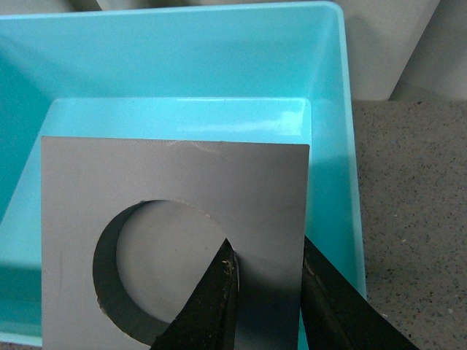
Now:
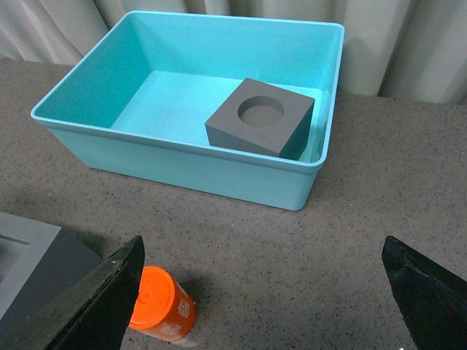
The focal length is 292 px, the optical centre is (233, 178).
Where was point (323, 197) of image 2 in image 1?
hidden
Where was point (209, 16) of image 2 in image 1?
[106, 14]
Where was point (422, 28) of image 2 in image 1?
out of view
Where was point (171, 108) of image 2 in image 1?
hidden
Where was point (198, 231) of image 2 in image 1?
out of view
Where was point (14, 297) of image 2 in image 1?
out of view
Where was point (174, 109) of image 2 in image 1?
hidden
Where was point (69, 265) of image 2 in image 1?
out of view
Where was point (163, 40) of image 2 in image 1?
[49, 56]
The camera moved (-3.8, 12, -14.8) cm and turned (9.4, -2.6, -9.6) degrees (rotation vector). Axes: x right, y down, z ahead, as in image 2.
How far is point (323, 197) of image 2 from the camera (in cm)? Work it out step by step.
In image 1: hidden, so can't triangulate
Depth by eye ≈ 33.9 cm
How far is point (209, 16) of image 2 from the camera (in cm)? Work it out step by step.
In image 1: (106, 14)
Lens distortion: small
Corrected for the turn = (106, 14) rotated by (-9.4, 2.6, 9.6) degrees = (153, 58)
Disparity in x = 153 - 209 = -56 px
Pixels from centre = 153 - 233 = -80 px
Depth = (focal length · move right - pixels from centre · move ahead) / disparity = (292 · (-3.8) - (-80) · (-14.8)) / (-56) = (-1109.6 - 1184) / (-56) = -2293.6 / (-56) = 41.0 cm
